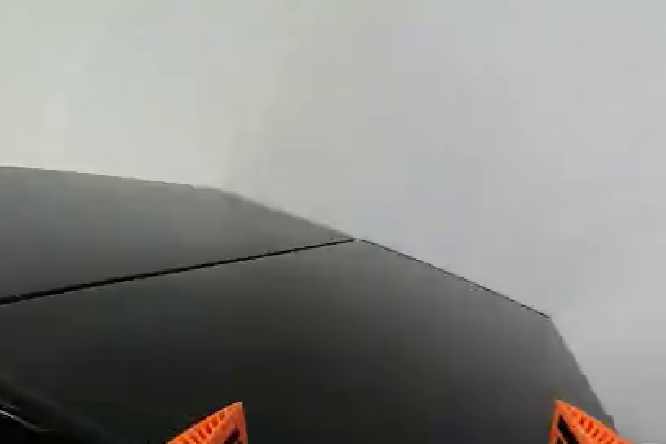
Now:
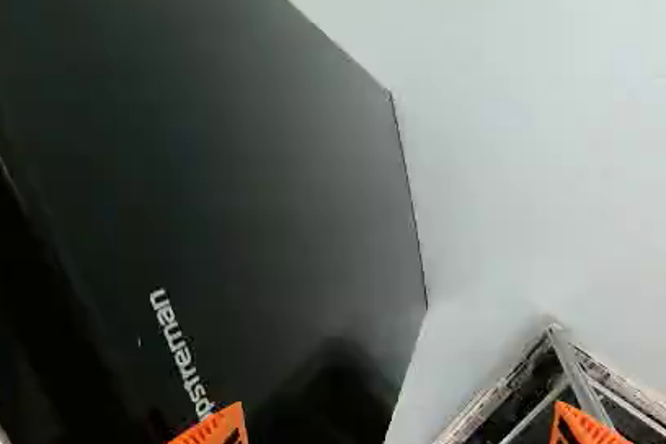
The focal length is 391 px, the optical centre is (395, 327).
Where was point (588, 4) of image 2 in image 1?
[518, 146]
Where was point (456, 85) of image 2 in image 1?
[422, 229]
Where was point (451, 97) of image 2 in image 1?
[420, 238]
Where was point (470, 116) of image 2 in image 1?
[440, 250]
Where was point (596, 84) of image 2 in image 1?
[543, 205]
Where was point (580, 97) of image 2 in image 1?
[531, 218]
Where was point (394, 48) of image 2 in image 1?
[365, 210]
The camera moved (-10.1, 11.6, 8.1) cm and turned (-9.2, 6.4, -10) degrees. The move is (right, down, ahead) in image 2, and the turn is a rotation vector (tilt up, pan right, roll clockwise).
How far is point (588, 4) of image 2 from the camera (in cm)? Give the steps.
In image 1: (518, 146)
Lens distortion: too large to triangulate
Depth ≈ 66.6 cm
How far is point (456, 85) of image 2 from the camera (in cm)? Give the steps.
In image 1: (422, 229)
Lens distortion: small
Corrected for the turn = (422, 229) rotated by (9.2, -6.4, 10) degrees = (402, 162)
Disparity in y = 162 - 85 = 77 px
Pixels from centre = 162 - 327 = -165 px
Depth = (focal length × move down - pixels from centre × move ahead) / disparity = (391 × 11.6 - (-165) × 8.1) / 77 = (4535.6 - (-1336.5)) / 77 = 5872.1 / 77 = 76.3 cm
